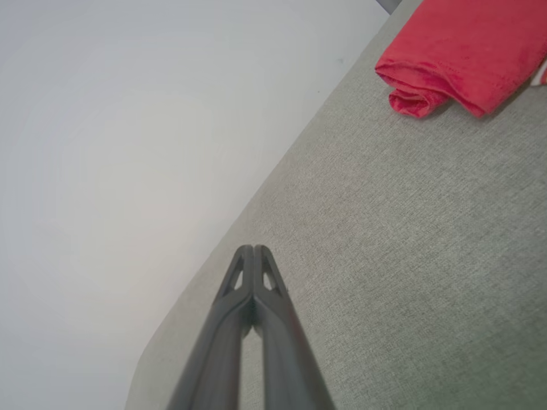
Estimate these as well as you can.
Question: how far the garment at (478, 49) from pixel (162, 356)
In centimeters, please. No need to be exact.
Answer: 57 centimeters

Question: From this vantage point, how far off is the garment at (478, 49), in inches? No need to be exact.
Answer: 6 inches

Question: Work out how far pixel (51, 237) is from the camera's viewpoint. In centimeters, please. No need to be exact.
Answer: 53 centimeters

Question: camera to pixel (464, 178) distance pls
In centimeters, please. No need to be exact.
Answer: 16 centimeters

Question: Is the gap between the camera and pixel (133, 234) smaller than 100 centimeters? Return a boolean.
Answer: true

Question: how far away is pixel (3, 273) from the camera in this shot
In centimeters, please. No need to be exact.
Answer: 52 centimeters

